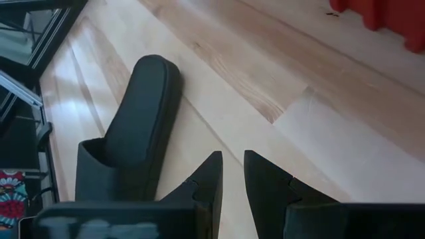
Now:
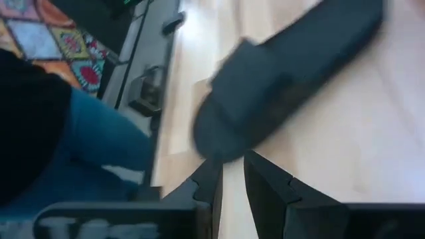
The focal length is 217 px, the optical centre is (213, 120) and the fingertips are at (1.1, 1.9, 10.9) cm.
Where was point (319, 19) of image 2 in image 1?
[135, 93]
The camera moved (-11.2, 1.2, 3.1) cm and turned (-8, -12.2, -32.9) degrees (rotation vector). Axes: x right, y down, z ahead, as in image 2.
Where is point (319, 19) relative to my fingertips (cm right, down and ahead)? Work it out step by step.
Match in image 1: (135, 93)
Lens distortion: small
Corrected for the turn = (135, 93) rotated by (8, 12.2, 32.9) degrees = (215, 39)
Disparity in x = 215 - 319 = -104 px
Pixels from centre = 215 - 213 = 2 px
Depth = (focal length * move right - pixels from centre * move ahead) / disparity = (217 * (-11.2) - 2 * 3.1) / (-104) = (-2430.4 - 6.2) / (-104) = -2436.6 / (-104) = 23.4 cm
Right of the camera: about 11.7 cm
Down from the camera: about -11.1 cm
From the fingertips = (right, down, depth) - fingertips = (11.7, -11.1, 23.4) - (1.1, 1.9, 10.9) = (10.6, -13.0, 12.5) cm
If I closed now, would that point be between the fingertips? no
